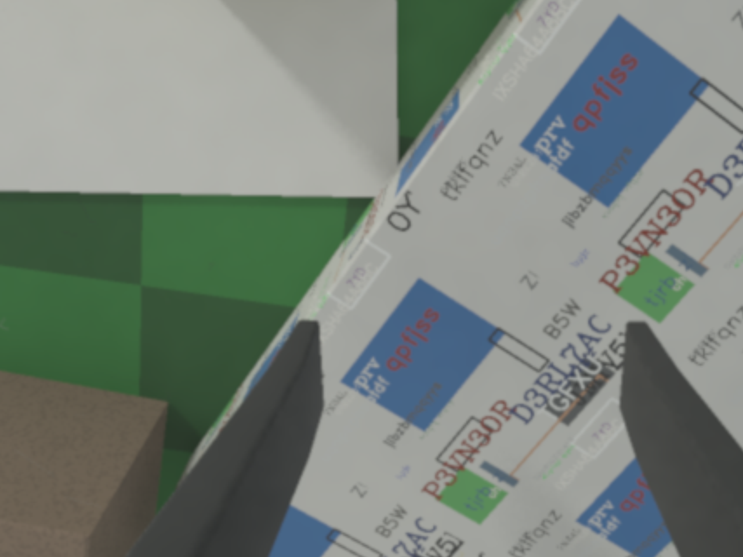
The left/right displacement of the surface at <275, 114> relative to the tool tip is 1.9 inches to the left.
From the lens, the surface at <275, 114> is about 8.4 inches away.
